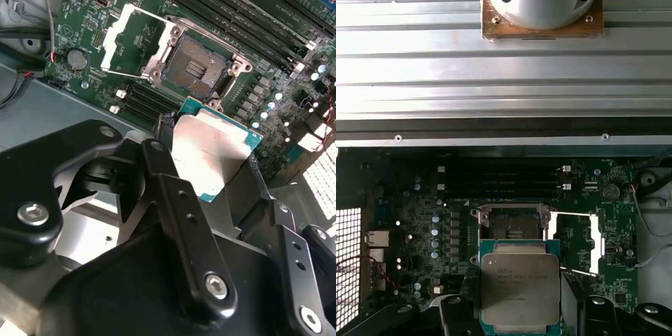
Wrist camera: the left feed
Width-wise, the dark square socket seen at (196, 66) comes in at 5.6 centimetres.
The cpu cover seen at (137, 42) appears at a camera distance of 28.0 centimetres.
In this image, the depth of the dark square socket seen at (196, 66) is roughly 29.0 centimetres.
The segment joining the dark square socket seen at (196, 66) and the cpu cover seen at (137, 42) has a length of 6.5 centimetres.
